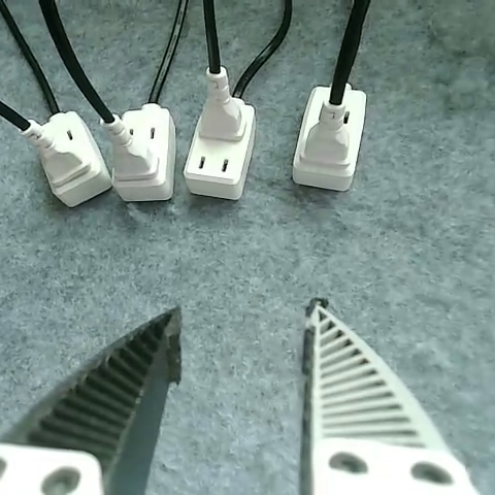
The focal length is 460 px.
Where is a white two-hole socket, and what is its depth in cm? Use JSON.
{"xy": [309, 172], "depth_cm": 22.7}
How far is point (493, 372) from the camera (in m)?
0.200
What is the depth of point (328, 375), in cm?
10.1
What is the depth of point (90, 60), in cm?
29.7
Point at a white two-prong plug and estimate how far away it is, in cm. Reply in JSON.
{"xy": [223, 139], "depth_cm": 23.7}
